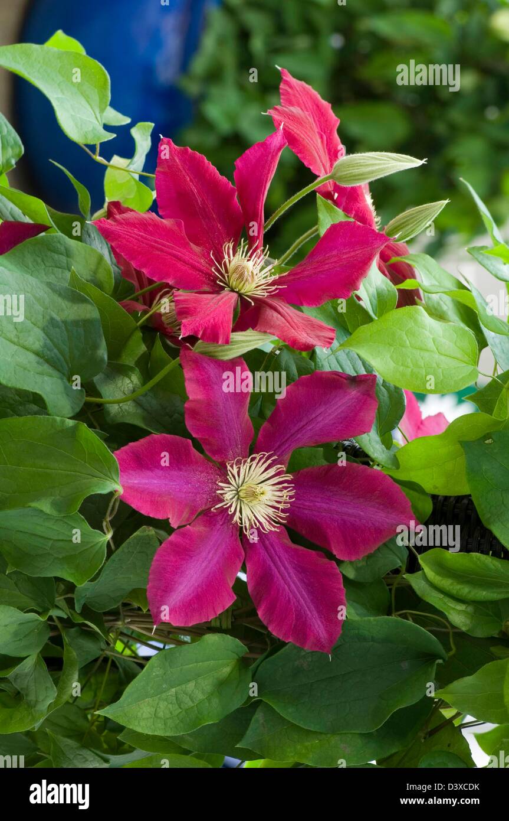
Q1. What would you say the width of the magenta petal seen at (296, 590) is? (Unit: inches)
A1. 1.6 inches

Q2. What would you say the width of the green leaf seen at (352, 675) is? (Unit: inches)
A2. 2.0 inches

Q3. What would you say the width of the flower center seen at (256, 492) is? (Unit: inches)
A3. 1.4 inches

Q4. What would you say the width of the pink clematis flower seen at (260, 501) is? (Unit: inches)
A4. 5.2 inches

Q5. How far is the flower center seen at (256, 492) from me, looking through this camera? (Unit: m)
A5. 0.585 meters

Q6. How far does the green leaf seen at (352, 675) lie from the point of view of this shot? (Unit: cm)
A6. 58.9 centimeters

